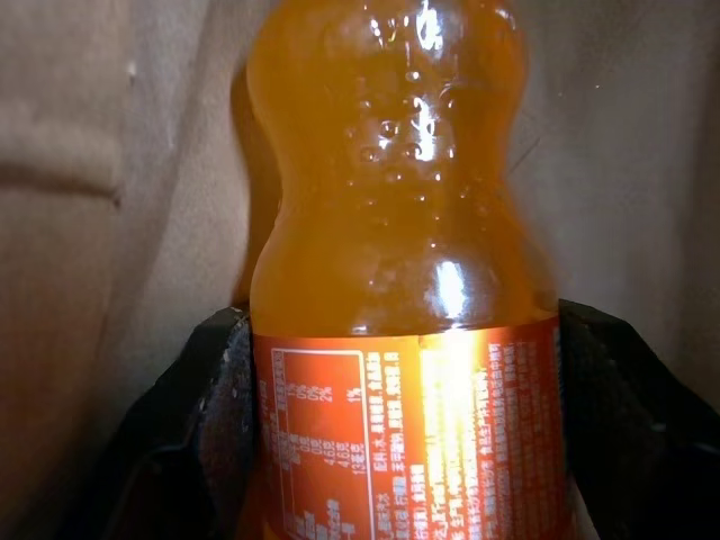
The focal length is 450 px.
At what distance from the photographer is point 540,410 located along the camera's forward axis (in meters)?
0.071

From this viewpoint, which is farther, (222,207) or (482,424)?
(222,207)

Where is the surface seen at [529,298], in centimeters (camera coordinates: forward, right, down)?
(7.5, 3.0, 0.5)

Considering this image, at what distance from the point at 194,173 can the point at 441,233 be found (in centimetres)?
4.8

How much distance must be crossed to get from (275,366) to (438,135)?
4.9 centimetres

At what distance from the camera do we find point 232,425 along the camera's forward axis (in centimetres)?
7.0

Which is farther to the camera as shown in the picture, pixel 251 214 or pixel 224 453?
pixel 251 214

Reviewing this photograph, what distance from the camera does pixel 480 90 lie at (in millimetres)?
80

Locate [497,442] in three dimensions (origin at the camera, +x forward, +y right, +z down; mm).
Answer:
(67, 22, 27)

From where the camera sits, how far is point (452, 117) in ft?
0.257

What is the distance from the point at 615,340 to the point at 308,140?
0.207 feet

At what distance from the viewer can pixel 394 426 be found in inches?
2.56

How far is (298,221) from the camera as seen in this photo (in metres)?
0.082

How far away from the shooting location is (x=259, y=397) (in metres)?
0.079

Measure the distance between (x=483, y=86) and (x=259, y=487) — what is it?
0.083m

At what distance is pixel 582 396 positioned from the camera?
0.245ft

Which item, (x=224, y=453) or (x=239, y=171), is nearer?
(x=224, y=453)

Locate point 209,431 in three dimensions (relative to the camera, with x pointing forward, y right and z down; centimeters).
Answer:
(6.3, -2.1, 2.3)

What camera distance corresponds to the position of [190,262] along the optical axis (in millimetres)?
85

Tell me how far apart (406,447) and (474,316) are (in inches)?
0.87
